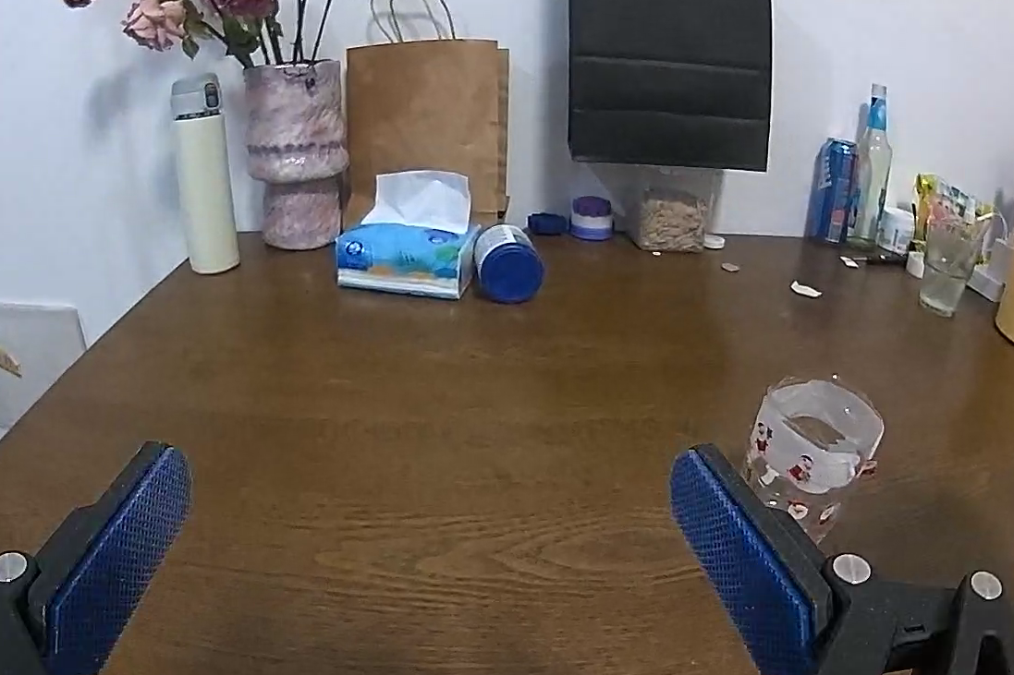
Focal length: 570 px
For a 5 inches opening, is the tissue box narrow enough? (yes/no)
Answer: Yes.
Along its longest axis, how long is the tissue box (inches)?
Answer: 5.6 inches.
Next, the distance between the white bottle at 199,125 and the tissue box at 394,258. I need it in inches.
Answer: 10.6 inches.
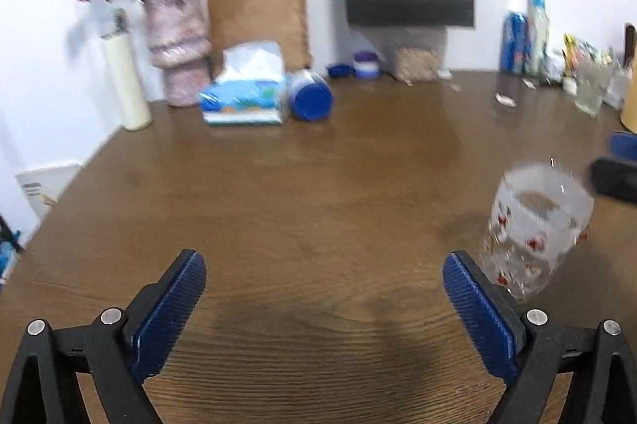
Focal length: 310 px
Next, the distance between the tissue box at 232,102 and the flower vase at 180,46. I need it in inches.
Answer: 7.7 inches.
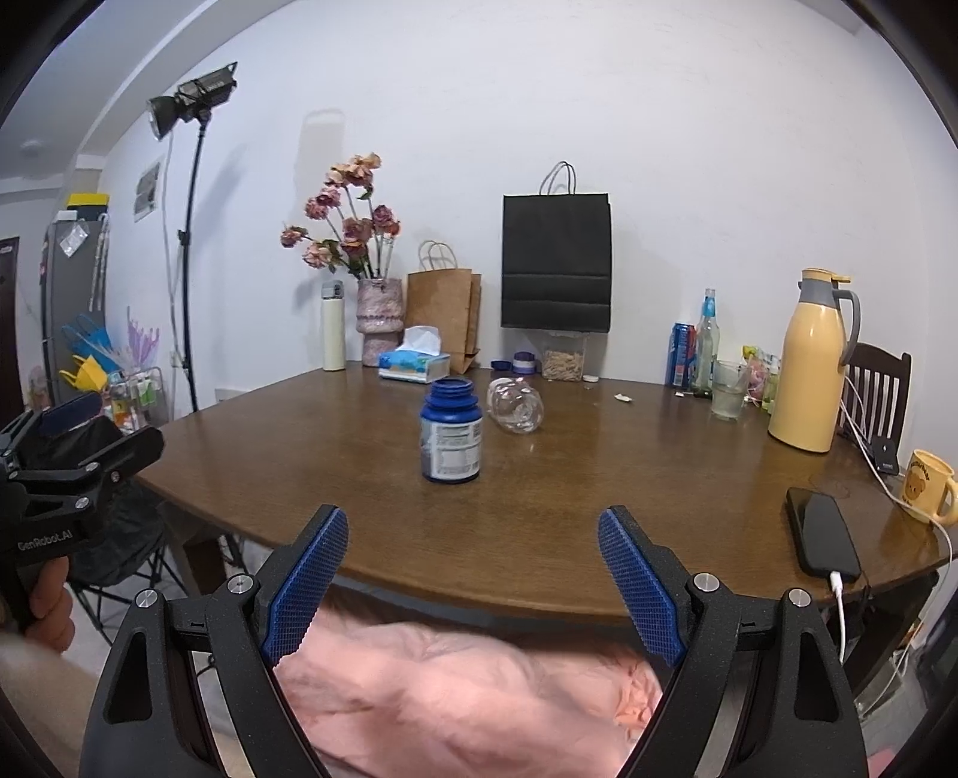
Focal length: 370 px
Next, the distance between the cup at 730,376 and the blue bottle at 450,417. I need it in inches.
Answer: 22.1 inches.
